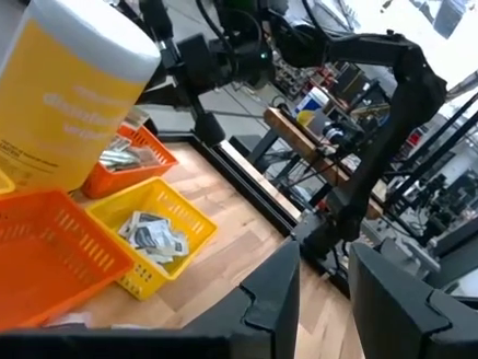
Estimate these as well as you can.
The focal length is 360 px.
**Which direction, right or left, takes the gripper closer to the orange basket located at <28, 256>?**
Left.

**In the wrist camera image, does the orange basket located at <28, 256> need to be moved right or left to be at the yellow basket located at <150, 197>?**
Right.

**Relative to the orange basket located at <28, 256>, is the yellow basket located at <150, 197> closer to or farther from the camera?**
Farther.

